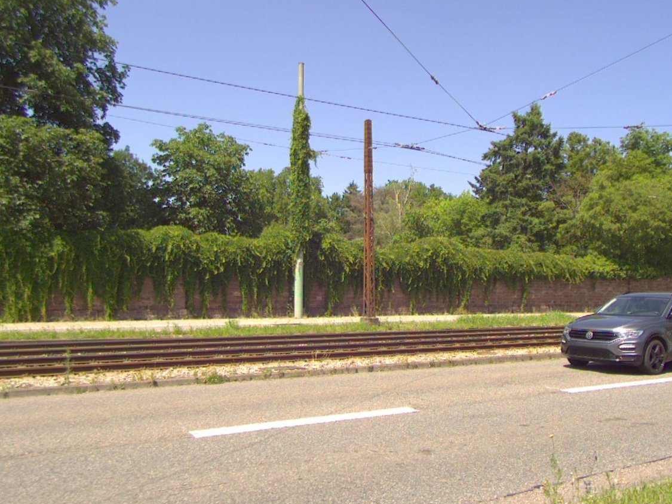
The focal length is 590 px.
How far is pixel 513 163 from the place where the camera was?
57537mm

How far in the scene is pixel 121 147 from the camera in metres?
69.0

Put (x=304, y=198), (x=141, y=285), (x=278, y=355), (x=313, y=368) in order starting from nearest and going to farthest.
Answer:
1. (x=313, y=368)
2. (x=278, y=355)
3. (x=141, y=285)
4. (x=304, y=198)

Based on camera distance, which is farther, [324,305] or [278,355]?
[324,305]

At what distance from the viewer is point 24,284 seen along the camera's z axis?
19.4 m

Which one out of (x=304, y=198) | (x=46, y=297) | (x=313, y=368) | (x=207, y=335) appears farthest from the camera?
(x=304, y=198)

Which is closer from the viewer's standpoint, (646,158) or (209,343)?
(209,343)

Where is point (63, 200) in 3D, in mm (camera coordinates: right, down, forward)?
(-9705, -1731, 20898)

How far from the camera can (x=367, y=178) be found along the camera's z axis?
2114 centimetres

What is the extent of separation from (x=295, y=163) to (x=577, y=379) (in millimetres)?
17026

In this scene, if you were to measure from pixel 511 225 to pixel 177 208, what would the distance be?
1433 inches

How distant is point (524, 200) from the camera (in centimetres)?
5607

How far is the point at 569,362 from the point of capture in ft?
39.3

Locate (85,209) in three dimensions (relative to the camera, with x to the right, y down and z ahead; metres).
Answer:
(-9.34, -1.52, 21.86)

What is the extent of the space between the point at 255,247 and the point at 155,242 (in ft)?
13.5

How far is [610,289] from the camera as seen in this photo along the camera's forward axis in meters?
37.5

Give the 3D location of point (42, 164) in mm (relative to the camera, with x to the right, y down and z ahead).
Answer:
(-10987, -3140, 22028)

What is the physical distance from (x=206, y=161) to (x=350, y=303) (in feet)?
28.9

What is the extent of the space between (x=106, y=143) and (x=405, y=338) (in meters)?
16.0

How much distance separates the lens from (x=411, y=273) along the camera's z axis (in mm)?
28350

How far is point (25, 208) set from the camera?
64.2 ft

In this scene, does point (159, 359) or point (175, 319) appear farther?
point (175, 319)

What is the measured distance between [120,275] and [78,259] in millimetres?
1521
